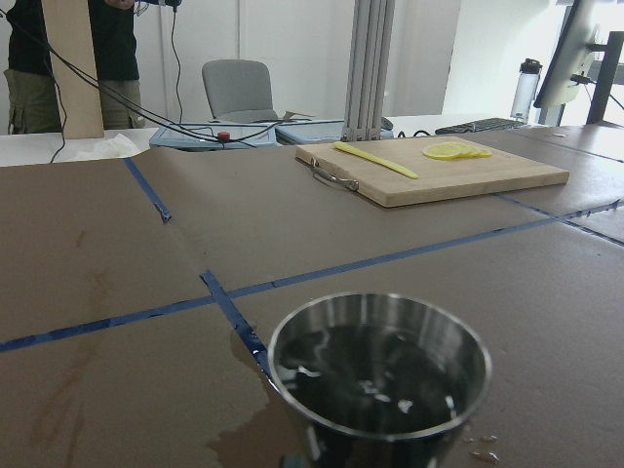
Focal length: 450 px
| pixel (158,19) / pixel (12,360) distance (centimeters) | 240.5 |
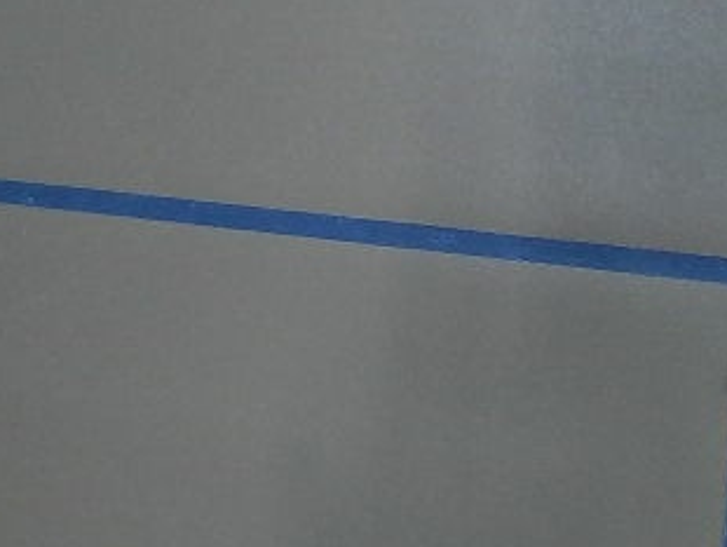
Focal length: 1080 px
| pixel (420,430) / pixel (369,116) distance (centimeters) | 12.8 |
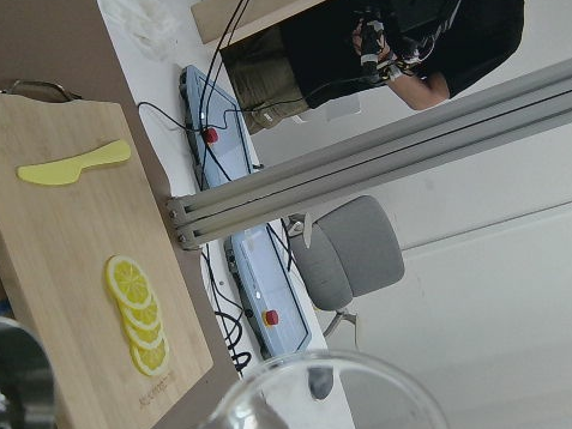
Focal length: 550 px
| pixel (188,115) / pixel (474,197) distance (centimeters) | 171.7 |
